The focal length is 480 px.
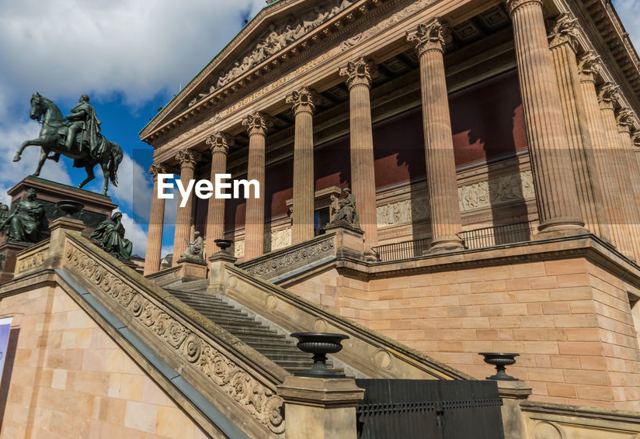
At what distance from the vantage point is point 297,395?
5096 millimetres

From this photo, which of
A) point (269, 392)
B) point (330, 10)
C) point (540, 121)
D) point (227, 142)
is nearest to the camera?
point (269, 392)

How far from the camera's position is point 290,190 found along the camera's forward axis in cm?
2845

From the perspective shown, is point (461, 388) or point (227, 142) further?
point (227, 142)

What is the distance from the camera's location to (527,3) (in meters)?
16.4

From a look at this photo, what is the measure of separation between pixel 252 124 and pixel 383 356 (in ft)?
59.3

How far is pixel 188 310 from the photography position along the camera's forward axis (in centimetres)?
725

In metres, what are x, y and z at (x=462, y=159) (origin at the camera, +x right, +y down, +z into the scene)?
(6.17, -2.70, 21.48)

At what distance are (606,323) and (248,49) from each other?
22472 millimetres

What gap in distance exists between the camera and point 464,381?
7503 millimetres

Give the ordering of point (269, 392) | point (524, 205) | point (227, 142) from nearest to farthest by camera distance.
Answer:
point (269, 392) → point (524, 205) → point (227, 142)

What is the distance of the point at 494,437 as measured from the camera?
7.94m

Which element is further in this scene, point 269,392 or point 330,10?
point 330,10

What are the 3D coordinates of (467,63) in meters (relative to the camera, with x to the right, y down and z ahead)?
(6.76, -7.24, 22.34)

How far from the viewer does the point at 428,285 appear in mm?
15088

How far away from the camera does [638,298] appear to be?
16271 millimetres

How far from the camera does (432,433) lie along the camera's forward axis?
652 centimetres

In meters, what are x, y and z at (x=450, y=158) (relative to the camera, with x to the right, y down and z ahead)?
(4.44, -2.16, 16.93)

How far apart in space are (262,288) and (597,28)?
19.4 m

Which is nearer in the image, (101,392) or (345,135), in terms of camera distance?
(101,392)

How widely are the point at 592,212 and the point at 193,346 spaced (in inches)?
555

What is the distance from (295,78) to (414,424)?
20.0 meters

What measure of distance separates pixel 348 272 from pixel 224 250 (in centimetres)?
397
